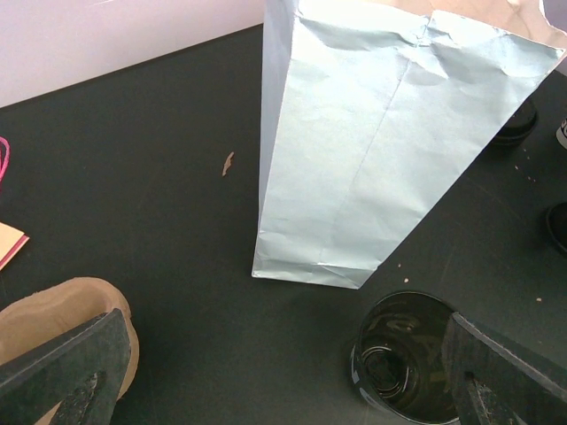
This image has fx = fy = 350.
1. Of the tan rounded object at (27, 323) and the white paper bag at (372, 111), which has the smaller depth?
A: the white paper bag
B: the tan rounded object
A
